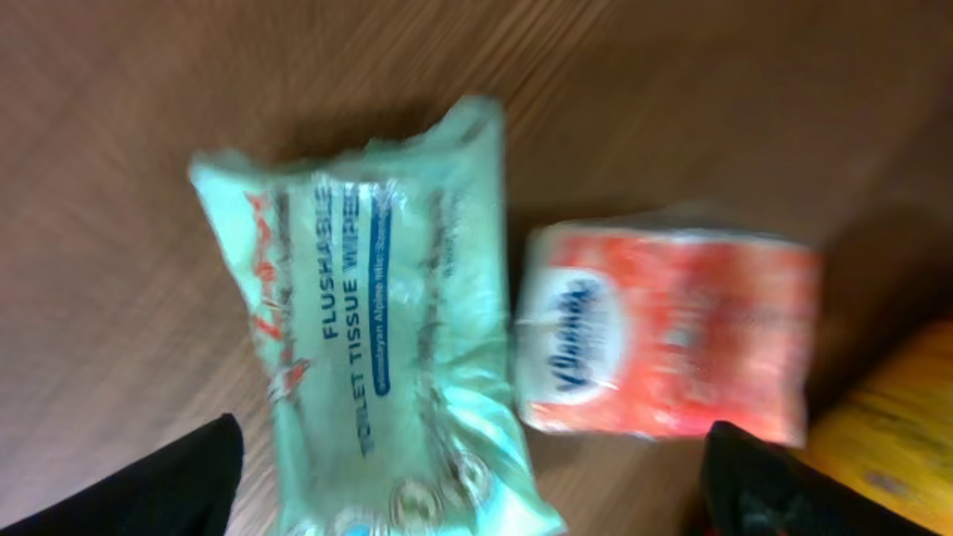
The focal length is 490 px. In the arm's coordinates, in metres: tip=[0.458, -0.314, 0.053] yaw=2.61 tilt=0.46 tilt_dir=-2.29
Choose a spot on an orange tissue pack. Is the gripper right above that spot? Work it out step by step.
Orange tissue pack: at (670, 335)
Going straight down, the gripper lands at: (459, 398)
Gap right in the picture ≈ 0.055 m
Gap up in the picture ≈ 0.019 m
Picture right, in the arm's axes = (cos(yaw), sin(yaw)) = (cos(2.61), sin(2.61)) = (-0.862, 0.507)
Picture up, in the arm's axes = (-sin(yaw), cos(yaw)) = (-0.507, -0.862)
Move = gap right * picture right + gap up * picture up = 0.055 * (-0.862, 0.507) + 0.019 * (-0.507, -0.862) = (-0.057, 0.012) m
Goal = tip + move = (0.458, -0.314) + (-0.057, 0.012) = (0.401, -0.302) m
Distance to move = sqrt((-0.057)^2 + 0.012^2) = 0.058 m
Lined up (within 0.02 m)? 0.058 >= 0.02, so no
